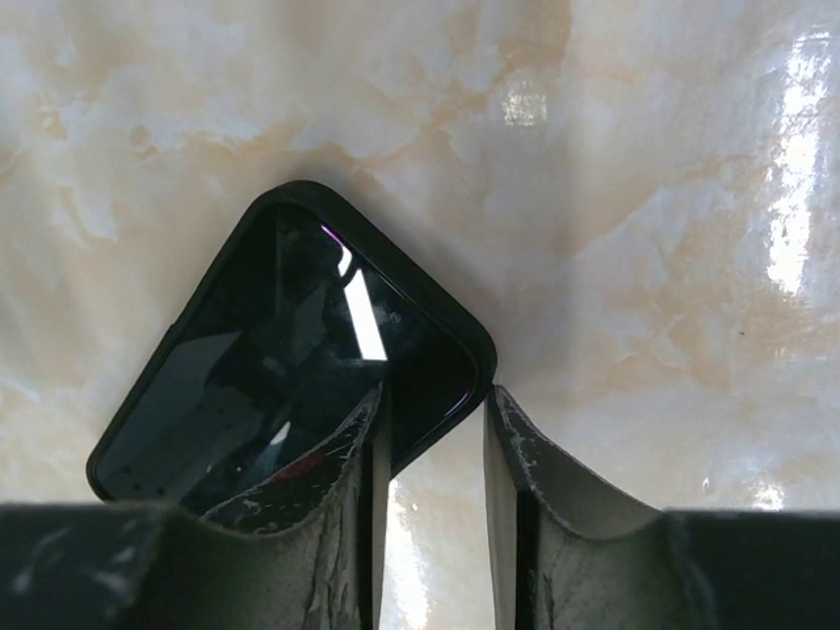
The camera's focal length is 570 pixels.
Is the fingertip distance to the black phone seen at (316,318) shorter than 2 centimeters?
no
